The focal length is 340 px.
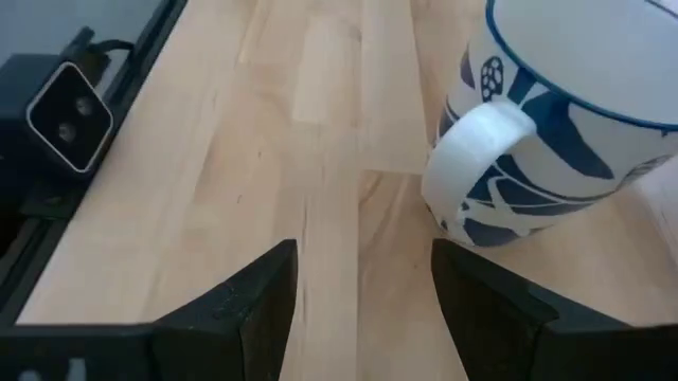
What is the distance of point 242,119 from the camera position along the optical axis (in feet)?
0.741

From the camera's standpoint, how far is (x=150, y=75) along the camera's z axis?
9.40 inches

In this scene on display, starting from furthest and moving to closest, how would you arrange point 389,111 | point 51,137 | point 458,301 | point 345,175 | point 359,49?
point 359,49
point 389,111
point 345,175
point 51,137
point 458,301

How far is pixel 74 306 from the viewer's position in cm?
15.5

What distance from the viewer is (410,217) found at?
199 millimetres

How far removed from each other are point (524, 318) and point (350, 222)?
13.3 centimetres

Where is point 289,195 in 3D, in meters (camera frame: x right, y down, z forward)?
(-0.027, 0.001, 0.199)

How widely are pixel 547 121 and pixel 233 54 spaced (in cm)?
22.4

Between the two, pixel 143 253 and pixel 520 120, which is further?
pixel 143 253

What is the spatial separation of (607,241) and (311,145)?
18.8 cm

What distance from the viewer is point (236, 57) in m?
0.258

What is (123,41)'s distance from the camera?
0.785ft

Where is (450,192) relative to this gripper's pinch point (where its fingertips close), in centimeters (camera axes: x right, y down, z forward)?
(2.8, -1.9, 0.9)

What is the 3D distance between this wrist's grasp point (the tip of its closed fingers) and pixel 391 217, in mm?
91

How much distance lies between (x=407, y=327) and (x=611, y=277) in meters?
0.125

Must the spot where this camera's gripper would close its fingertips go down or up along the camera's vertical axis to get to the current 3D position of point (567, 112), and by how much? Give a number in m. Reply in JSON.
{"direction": "up", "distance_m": 0.043}

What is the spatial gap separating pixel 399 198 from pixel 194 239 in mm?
116

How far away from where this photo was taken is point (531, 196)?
0.134 m

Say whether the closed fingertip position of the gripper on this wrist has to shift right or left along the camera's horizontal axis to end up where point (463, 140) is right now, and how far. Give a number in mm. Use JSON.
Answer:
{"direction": "right", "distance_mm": 32}

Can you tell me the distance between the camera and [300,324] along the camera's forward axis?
16.2 centimetres

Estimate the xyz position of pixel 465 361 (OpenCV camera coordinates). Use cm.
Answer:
(3.3, 4.2, 8.7)

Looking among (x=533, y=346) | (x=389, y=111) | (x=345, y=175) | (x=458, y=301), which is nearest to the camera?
(x=533, y=346)

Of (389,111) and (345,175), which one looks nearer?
(345,175)

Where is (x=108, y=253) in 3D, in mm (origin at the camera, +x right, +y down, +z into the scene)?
(-112, 30, 170)

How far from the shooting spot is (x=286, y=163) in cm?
21.0

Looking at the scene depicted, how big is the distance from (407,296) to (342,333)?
38mm

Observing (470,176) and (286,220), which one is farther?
(286,220)
